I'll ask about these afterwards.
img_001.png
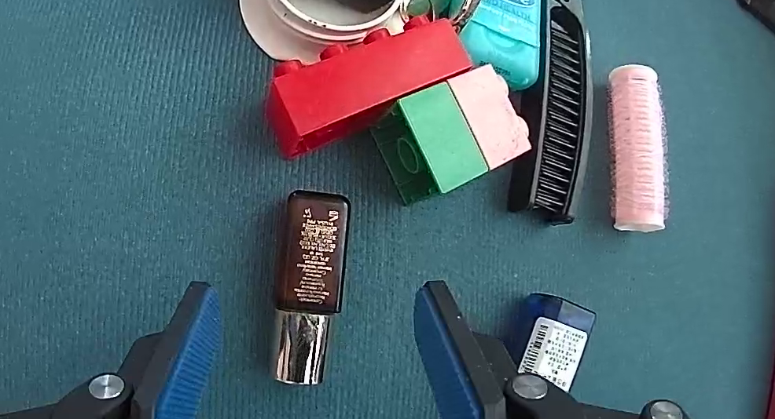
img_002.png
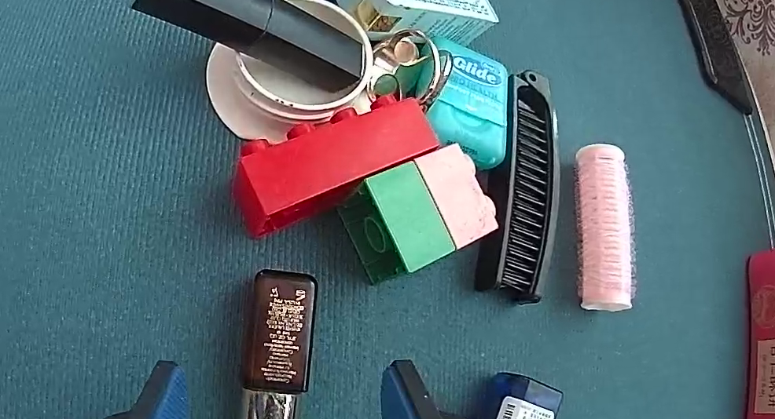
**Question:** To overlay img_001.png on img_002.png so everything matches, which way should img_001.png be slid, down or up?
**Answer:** Down

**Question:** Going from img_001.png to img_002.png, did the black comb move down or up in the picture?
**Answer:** Down

